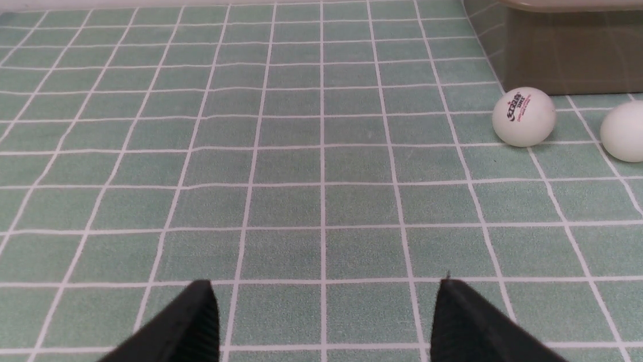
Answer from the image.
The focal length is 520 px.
Tell me how far into the scene the surface at (35, 198) sits, measured from the camera.
(a) 65.7cm (b) 33.0cm
b
how far away is the surface at (40, 123) from the camera in this shot
(a) 12.4cm (b) 22.0cm (c) 39.1cm
c
Checking: how far is the surface at (238, 73) from my camera right now?
(a) 44.1cm (b) 28.8cm
a
In terms of distance from the camera, by what margin does the surface at (101, 79) exceed the surface at (432, 200)?
(a) 11.2cm (b) 23.5cm
a
Please tell me the depth of the surface at (489, 73) as seen from the camera.
(a) 43.5cm (b) 88.3cm
a
Between the surface at (432, 200) and the surface at (101, 79), how far is it?
(a) 14.1cm (b) 29.5cm
b
